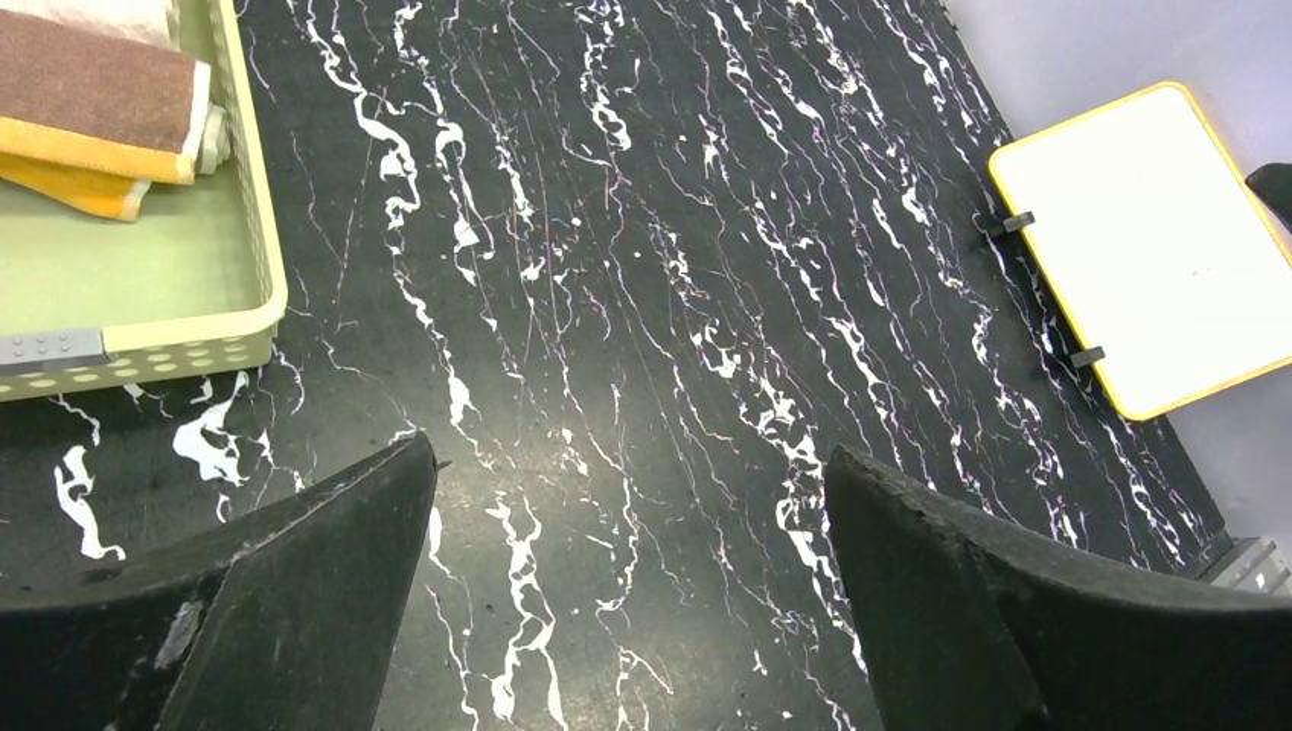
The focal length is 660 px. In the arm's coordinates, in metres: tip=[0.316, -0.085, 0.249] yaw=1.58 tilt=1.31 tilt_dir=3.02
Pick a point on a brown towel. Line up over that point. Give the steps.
Brown towel: at (105, 98)
Where the gripper would land: (433, 565)
Error right in the picture ≈ -0.180 m
Error up in the picture ≈ 0.187 m
Picture right, in the arm's axes = (cos(yaw), sin(yaw)) = (cos(1.58), sin(1.58)) = (-0.009, 1.000)
Picture up, in the arm's axes = (-sin(yaw), cos(yaw)) = (-1.000, -0.009)
Move = error right · picture right + error up · picture up = -0.180 · (-0.009, 1.000) + 0.187 · (-1.000, -0.009) = (-0.185, -0.182) m
Goal = tip + move = (0.316, -0.085) + (-0.185, -0.182) = (0.131, -0.267) m
Length of the move = √((-0.185)² + (-0.182)²) = 0.260 m
Lined up before the move (within 0.02 m)? 0.260 ≥ 0.02, so no
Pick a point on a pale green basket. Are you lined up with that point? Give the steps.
Pale green basket: at (145, 300)
Where the gripper would land: (433, 565)
Error right in the picture ≈ -0.157 m
Error up in the picture ≈ 0.117 m
Picture right, in the arm's axes = (cos(yaw), sin(yaw)) = (cos(1.58), sin(1.58)) = (-0.009, 1.000)
Picture up, in the arm's axes = (-sin(yaw), cos(yaw)) = (-1.000, -0.009)
Move = error right · picture right + error up · picture up = -0.157 · (-0.009, 1.000) + 0.117 · (-1.000, -0.009) = (-0.116, -0.158) m
Goal = tip + move = (0.316, -0.085) + (-0.116, -0.158) = (0.200, -0.243) m
Length of the move = √((-0.116)² + (-0.158)²) = 0.196 m
Lined up (within 0.02 m)? 0.196 ≥ 0.02, so no
